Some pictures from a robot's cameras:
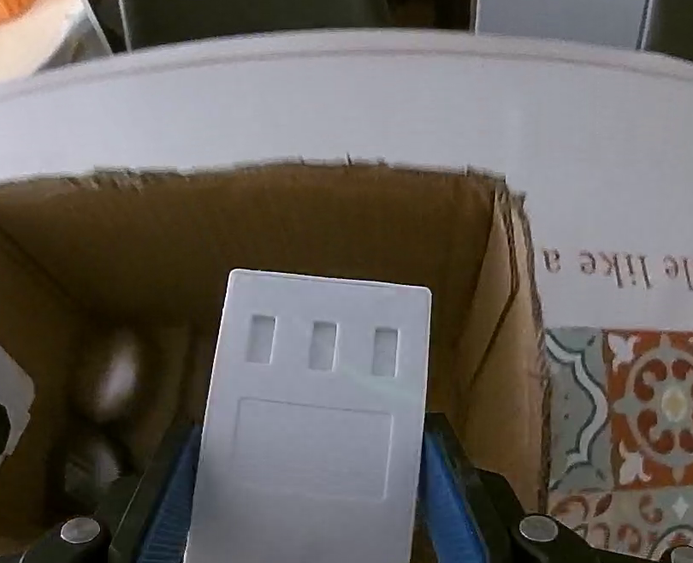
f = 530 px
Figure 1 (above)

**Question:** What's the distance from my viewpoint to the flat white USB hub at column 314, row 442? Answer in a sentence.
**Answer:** The depth of the flat white USB hub at column 314, row 442 is 3.9 inches.

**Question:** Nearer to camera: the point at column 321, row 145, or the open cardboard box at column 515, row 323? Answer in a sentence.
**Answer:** Measured from the camera, the closer of the point at column 321, row 145 and the open cardboard box at column 515, row 323 is the open cardboard box at column 515, row 323.

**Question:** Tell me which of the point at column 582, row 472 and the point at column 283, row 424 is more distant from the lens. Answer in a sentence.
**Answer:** Comparing how far the point at column 582, row 472 and the point at column 283, row 424 are from the camera, the farther is the point at column 582, row 472.

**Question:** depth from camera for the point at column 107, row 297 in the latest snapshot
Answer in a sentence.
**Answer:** Relative to the camera, the point at column 107, row 297 in the latest snapshot sits at a depth of 10.8 inches.

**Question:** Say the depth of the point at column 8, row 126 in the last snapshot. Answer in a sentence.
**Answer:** The distance from the camera to the point at column 8, row 126 in the last snapshot is 18.2 inches.

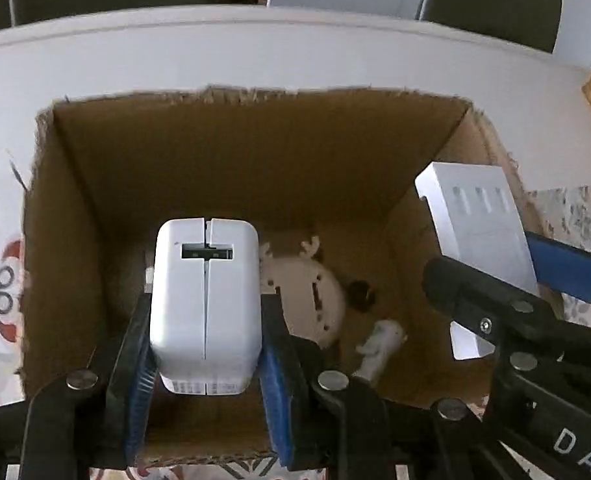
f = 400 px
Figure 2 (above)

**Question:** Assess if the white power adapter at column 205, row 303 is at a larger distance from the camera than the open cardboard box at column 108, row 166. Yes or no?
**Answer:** No

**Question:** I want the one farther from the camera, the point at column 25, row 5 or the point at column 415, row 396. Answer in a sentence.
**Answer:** Of the pair the point at column 25, row 5 and the point at column 415, row 396, the one farther out is the point at column 25, row 5.

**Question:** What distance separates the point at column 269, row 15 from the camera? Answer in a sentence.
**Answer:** The point at column 269, row 15 appears at a camera distance of 17.7 inches.

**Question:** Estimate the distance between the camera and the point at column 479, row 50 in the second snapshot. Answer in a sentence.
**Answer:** The image puts the point at column 479, row 50 in the second snapshot at a depth of 21.2 inches.

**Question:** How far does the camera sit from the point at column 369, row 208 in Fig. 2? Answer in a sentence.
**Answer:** Seen from the camera, the point at column 369, row 208 in Fig. 2 lies at a depth of 12.1 inches.

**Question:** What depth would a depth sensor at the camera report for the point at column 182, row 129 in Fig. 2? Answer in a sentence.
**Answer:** The range from the camera to the point at column 182, row 129 in Fig. 2 is 7.1 inches.

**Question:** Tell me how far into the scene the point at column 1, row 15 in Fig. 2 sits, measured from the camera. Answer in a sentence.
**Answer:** The estimated depth of the point at column 1, row 15 in Fig. 2 from the camera is 30.9 inches.

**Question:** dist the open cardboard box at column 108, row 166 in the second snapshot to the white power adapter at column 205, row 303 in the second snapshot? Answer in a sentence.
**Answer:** The open cardboard box at column 108, row 166 in the second snapshot and the white power adapter at column 205, row 303 in the second snapshot are 5.2 inches apart.

